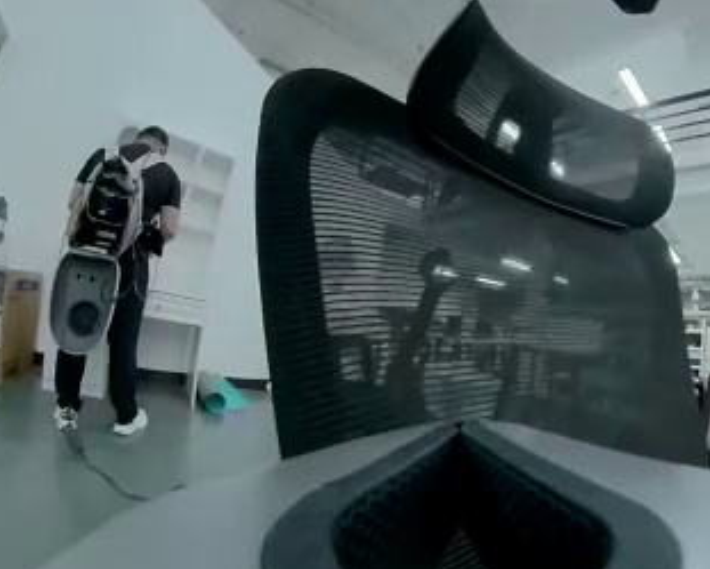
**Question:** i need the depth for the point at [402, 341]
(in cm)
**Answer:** 20.9

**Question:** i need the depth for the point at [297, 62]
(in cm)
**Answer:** 554.4

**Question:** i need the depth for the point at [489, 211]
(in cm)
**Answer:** 26.4

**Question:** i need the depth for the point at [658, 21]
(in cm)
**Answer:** 230.8

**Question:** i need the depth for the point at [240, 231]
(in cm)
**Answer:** 287.0

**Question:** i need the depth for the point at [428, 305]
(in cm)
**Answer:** 22.4

